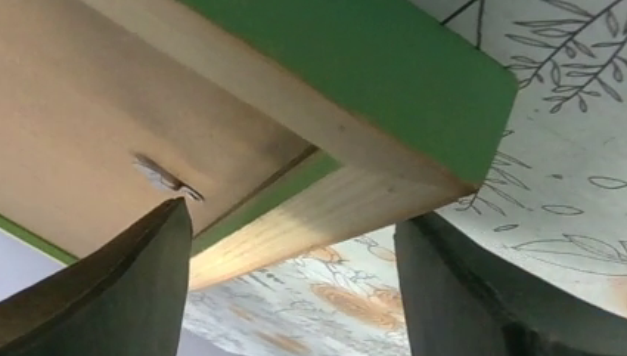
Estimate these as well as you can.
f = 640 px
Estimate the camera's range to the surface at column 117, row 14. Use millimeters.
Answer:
84 mm
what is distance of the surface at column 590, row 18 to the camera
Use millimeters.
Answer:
78 mm
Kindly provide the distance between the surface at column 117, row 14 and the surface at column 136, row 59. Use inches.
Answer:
1.5 in
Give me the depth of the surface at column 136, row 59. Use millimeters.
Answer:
123 mm
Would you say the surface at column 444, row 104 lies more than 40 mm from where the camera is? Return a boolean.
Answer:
True
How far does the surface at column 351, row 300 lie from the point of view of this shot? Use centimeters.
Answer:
25.3 cm
